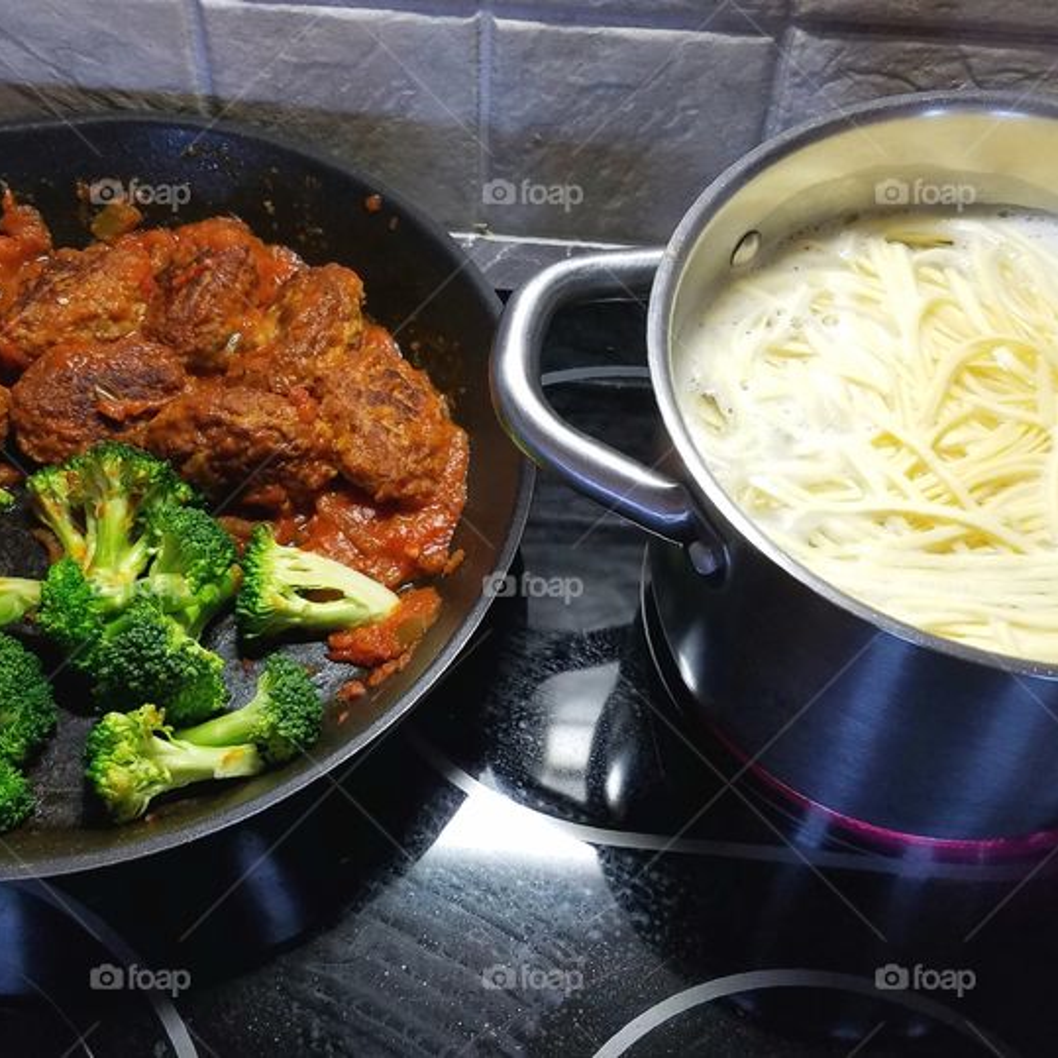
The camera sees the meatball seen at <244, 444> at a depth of 59.4 centimeters.
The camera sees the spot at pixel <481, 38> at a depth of 59.8 centimeters.
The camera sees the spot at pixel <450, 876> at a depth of 54.6 centimeters.
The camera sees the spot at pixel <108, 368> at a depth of 61.4 centimeters.
